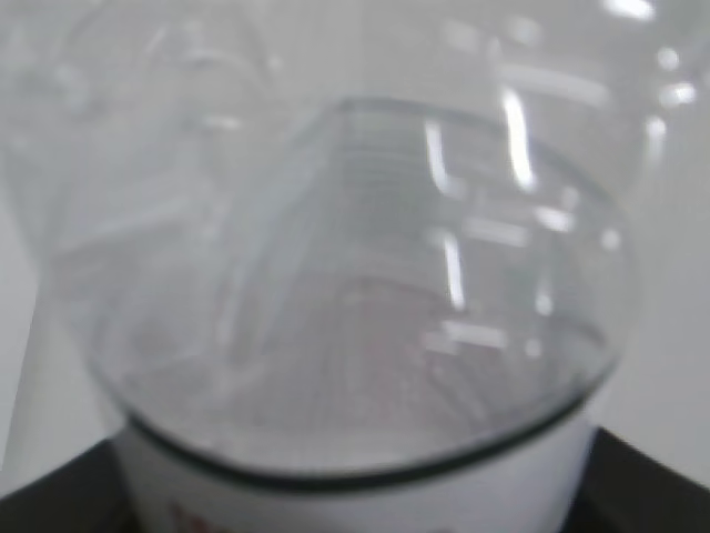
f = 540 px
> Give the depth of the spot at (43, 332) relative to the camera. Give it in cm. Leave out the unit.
40
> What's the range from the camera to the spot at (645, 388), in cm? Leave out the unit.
29
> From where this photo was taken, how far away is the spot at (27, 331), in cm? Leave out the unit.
40
